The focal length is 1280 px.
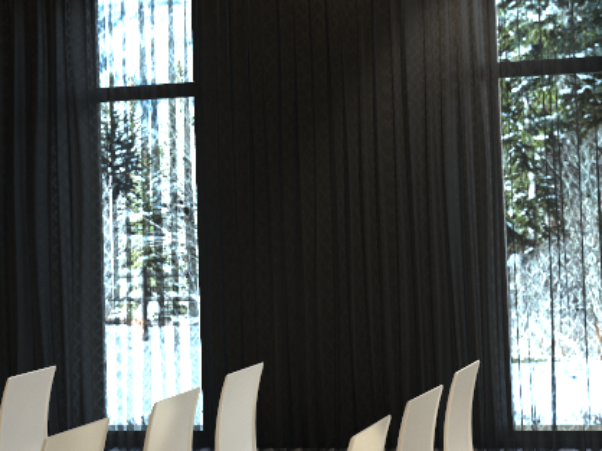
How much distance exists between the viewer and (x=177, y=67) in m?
8.37

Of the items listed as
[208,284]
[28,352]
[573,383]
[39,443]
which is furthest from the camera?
[28,352]

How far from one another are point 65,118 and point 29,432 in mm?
3227

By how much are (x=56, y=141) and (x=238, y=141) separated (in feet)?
4.15

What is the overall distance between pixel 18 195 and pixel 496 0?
3420 mm

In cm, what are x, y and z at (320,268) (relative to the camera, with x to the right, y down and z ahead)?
(12, 26, 799)

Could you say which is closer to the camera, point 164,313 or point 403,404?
point 403,404

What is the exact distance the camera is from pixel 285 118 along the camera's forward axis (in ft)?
26.4

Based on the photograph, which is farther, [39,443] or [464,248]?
[464,248]

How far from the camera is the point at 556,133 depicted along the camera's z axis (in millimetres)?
7622

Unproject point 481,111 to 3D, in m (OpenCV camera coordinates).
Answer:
(1.09, -0.68, 7.63)

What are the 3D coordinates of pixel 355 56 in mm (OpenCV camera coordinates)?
(337, -1063, 8040)

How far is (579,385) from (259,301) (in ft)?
6.80

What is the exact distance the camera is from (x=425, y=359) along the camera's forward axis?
7.87m

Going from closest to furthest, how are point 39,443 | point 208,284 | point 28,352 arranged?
point 39,443, point 208,284, point 28,352

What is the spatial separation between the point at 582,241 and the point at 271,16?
96.2 inches

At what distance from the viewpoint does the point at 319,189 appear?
314 inches

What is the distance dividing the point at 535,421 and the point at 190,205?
8.38ft

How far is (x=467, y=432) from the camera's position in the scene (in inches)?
210

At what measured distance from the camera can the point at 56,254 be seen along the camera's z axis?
8.61 meters

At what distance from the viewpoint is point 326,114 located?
26.6ft

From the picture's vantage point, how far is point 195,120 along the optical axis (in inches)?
329

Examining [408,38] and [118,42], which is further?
[118,42]
